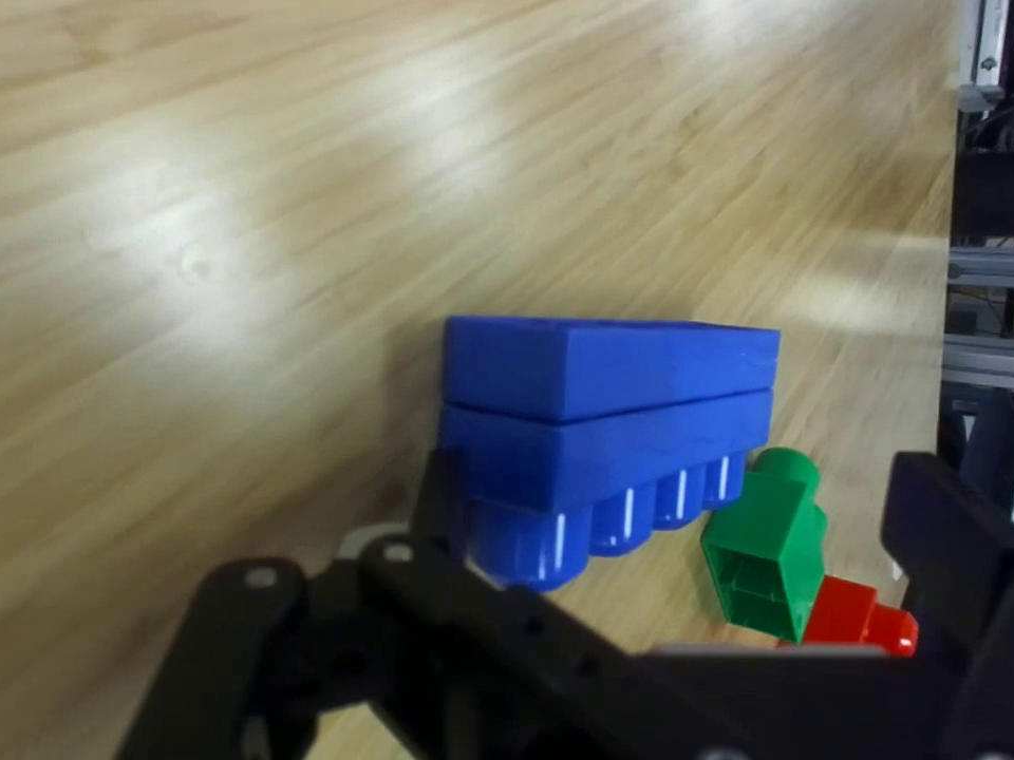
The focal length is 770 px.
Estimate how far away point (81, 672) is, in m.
0.116
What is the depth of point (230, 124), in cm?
12.3
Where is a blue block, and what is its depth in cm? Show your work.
Pixel: (548, 371)
Edge pixels: (609, 414), (612, 321)
Apparent span = √((612 − 609)² + (414 − 321)²) = 93 px
Actual span ≈ 2.1 cm
Depth = focal length × actual span / apparent span = 770 × 2.1 / 93 = 17.4 cm
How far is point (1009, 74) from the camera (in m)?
0.775
